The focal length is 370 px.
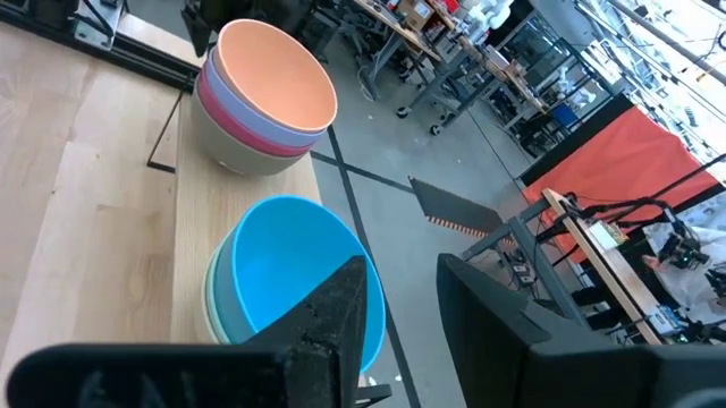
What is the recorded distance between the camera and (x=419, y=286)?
230.5cm

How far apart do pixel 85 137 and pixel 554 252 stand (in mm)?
3636

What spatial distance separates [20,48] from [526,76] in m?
5.978

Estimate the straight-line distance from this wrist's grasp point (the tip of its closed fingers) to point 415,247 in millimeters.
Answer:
2496

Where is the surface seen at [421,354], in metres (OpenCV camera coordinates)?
(0.309, 0.779, 1.946)

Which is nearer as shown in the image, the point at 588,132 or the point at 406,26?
the point at 406,26

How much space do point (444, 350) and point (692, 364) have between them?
2228 mm

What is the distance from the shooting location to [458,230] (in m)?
3.166

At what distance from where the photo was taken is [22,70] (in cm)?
52.1

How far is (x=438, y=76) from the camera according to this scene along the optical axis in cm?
366.7

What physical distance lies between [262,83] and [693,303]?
2.725 meters

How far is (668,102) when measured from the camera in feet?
15.178

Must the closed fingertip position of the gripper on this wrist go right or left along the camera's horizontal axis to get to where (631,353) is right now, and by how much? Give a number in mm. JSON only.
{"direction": "right", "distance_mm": 18}

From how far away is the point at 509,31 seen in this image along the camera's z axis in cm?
492.3

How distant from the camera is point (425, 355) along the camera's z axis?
1965 mm

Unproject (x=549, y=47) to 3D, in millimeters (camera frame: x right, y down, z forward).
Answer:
(2657, -2287, 5204)

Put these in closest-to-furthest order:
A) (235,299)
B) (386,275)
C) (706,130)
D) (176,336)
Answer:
(235,299)
(176,336)
(386,275)
(706,130)

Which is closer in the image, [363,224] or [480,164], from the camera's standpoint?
[363,224]

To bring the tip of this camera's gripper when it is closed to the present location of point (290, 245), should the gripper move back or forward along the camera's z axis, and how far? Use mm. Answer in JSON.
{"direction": "forward", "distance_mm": 223}

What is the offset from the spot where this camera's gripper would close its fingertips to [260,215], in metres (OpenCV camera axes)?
(-0.092, -0.012, 0.182)

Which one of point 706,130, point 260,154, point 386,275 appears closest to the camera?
point 260,154

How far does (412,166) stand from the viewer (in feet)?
11.020

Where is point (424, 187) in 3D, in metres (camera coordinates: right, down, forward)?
(0.543, -0.174, 3.247)

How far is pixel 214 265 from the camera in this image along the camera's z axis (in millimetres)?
265

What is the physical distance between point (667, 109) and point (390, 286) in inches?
187.99

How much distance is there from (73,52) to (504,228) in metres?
2.616

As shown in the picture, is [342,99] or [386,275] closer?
[386,275]
